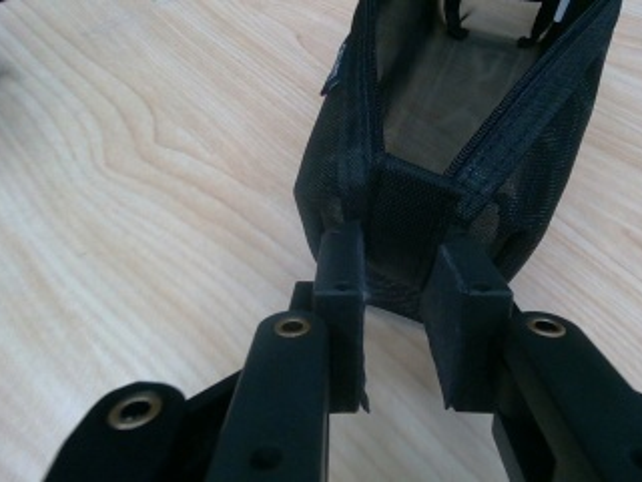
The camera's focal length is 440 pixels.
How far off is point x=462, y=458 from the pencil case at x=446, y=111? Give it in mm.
Roughly 153 mm in a straight line.
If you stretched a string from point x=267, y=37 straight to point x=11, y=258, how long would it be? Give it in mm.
They're about 181 mm apart.
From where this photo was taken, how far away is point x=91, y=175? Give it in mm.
211 mm.
